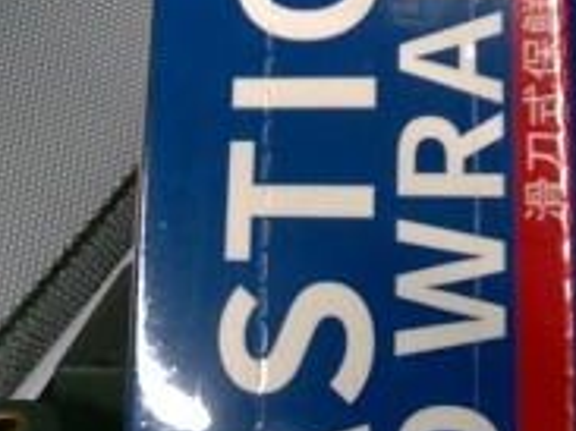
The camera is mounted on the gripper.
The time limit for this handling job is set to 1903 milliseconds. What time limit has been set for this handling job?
The time limit is set to 1903 milliseconds.
Compare pixel (533, 180) with pixel (136, 89): which one is closer to the camera?
Pixel (533, 180).
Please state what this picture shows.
The picture shows a close view of a glossy blue and red box of wrap with large white lettering turned sideways, beside a grey woven-textured surface with a dark edge.
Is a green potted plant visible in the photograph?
No, there is no green potted plant visible in the photograph.
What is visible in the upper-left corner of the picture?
It is a grey surface with a woven, mesh-like texture.
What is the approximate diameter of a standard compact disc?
About 12 centimetres
